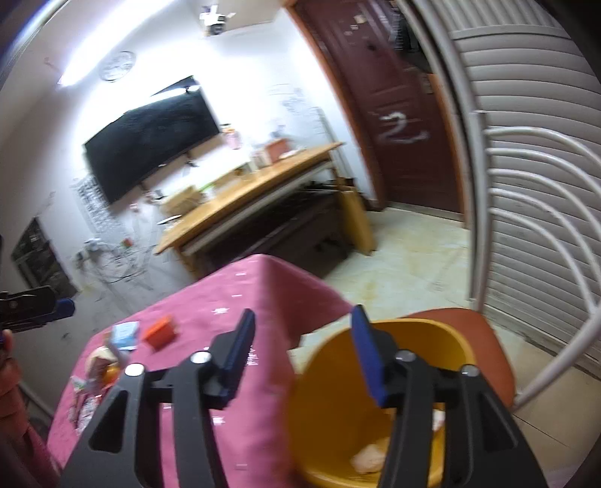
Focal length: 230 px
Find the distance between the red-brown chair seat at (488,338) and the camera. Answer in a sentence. It's about 13.7 inches away.
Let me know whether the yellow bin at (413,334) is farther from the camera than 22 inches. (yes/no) No
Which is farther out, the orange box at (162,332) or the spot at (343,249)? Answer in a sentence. My answer is the spot at (343,249).
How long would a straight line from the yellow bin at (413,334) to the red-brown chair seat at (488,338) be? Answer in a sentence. That's roughly 10.7 inches.
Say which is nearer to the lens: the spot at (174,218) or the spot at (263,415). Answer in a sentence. The spot at (263,415) is closest.
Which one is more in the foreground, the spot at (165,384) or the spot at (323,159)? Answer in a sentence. Pretty sure it's the spot at (165,384).
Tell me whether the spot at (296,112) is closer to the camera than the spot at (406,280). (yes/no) No
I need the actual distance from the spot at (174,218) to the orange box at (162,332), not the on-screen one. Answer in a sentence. I'd say 52.6 inches.
